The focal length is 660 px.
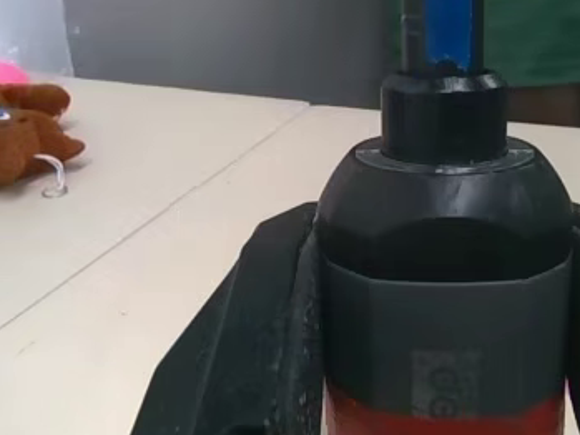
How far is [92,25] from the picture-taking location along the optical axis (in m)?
0.901

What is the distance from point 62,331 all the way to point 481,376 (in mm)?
304

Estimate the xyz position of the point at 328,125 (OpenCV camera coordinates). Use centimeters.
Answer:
(3.7, -8.6, 61.0)

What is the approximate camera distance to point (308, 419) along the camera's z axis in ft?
0.236

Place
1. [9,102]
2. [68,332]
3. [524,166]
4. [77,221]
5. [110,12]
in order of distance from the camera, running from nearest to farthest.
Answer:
[524,166] < [68,332] < [77,221] < [9,102] < [110,12]

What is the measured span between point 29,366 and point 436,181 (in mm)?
292

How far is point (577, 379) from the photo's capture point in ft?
0.260

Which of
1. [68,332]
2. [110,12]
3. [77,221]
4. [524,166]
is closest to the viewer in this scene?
[524,166]

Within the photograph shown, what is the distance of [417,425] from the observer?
0.079m

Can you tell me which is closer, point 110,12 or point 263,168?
point 263,168

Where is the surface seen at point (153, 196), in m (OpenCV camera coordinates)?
(-0.093, -0.016, 0.477)

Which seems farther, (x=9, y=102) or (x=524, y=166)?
(x=9, y=102)

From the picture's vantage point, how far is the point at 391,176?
0.249 ft

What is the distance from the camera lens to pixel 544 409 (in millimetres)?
79

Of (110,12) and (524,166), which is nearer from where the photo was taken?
(524,166)

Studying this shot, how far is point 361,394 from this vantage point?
0.271ft

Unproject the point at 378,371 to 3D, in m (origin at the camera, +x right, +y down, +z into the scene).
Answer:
(0.011, 0.018, 0.079)

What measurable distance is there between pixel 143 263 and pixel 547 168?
34.3 cm

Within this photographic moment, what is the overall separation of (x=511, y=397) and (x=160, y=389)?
0.130ft

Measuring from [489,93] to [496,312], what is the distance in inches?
1.00

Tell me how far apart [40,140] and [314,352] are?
0.467 m

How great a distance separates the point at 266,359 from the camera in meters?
0.064

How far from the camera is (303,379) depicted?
0.223ft
